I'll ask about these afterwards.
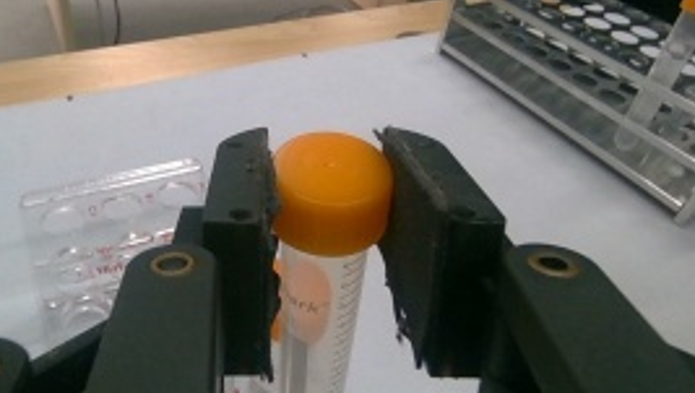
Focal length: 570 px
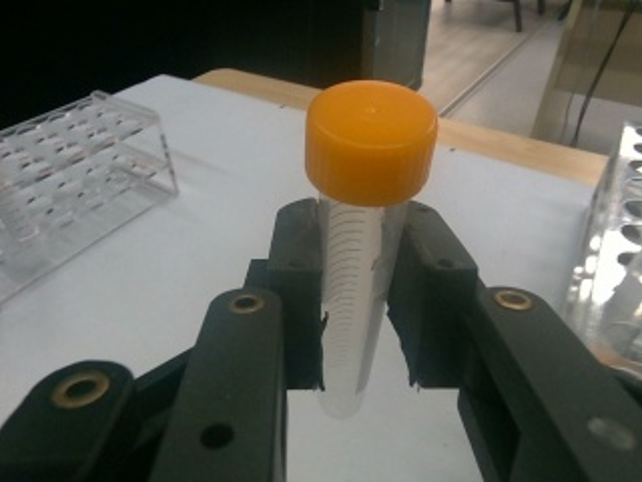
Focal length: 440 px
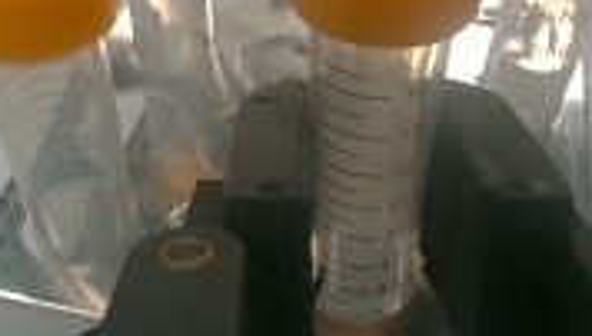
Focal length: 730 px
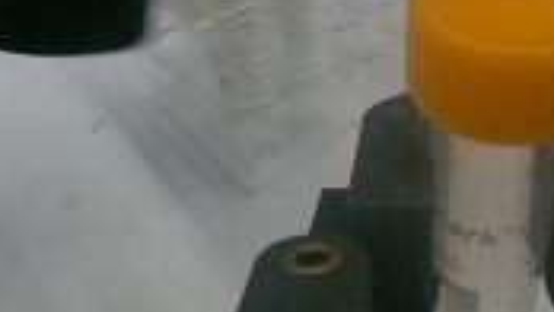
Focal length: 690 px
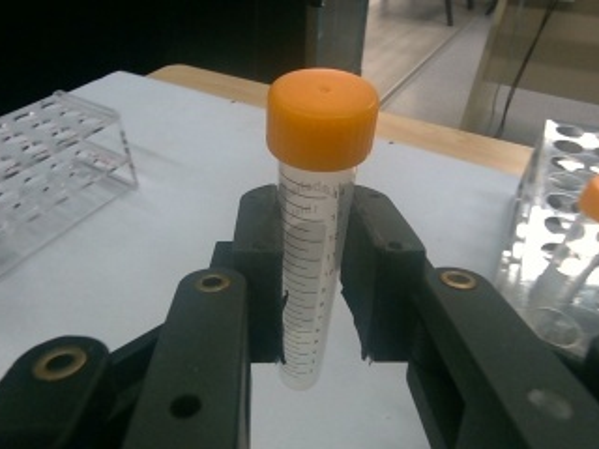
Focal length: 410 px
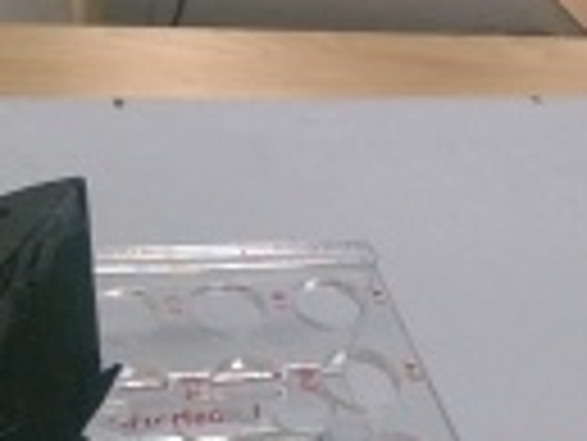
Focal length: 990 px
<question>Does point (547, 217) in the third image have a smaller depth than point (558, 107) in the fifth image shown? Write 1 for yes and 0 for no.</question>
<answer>1</answer>
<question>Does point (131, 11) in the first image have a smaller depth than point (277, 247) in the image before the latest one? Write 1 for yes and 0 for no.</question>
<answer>0</answer>
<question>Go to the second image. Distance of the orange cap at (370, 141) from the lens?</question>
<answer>55 millimetres</answer>
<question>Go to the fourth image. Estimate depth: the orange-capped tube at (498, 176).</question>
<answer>63 millimetres</answer>
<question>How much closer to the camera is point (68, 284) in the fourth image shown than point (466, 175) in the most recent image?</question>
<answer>159 millimetres</answer>
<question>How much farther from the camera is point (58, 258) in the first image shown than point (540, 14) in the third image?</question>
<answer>85 millimetres</answer>
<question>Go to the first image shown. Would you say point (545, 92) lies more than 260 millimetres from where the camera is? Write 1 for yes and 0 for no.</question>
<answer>1</answer>
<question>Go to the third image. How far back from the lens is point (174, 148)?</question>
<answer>122 millimetres</answer>
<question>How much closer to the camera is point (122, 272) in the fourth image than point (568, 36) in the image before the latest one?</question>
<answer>942 millimetres</answer>
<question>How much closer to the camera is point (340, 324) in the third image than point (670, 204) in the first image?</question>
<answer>299 millimetres</answer>
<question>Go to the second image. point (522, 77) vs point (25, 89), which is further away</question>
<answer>Point (522, 77)</answer>
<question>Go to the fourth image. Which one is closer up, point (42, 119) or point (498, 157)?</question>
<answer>Point (498, 157)</answer>
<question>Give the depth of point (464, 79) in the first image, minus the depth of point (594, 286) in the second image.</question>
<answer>313 millimetres</answer>
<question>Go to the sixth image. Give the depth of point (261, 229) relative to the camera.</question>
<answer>359 millimetres</answer>
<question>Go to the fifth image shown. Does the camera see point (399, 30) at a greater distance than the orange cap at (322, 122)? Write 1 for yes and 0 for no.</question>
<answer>1</answer>
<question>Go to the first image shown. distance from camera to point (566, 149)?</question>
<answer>441 millimetres</answer>
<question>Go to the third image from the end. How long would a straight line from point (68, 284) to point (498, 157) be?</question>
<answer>215 millimetres</answer>
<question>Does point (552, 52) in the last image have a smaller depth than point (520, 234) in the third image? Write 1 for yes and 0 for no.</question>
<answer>0</answer>
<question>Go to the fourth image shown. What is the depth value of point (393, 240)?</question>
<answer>67 millimetres</answer>
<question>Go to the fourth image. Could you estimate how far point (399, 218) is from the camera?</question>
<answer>65 millimetres</answer>
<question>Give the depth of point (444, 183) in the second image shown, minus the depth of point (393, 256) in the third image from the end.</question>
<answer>301 millimetres</answer>
